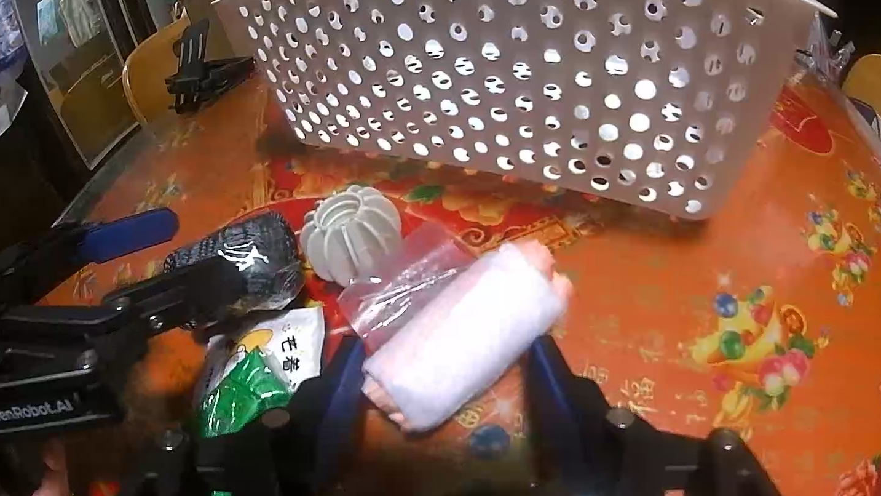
Please state where the green-and-white packet is relative to the camera as three numbers (x, y, z) in centimetres, using axes x forward, y left, z up.

(12.2, 6.8, -4.7)

Using the camera axes x forward, y left, z up, what are the x, y, z coordinates of the cream ribbed ball in centimetres?

(14.0, 3.6, 0.5)

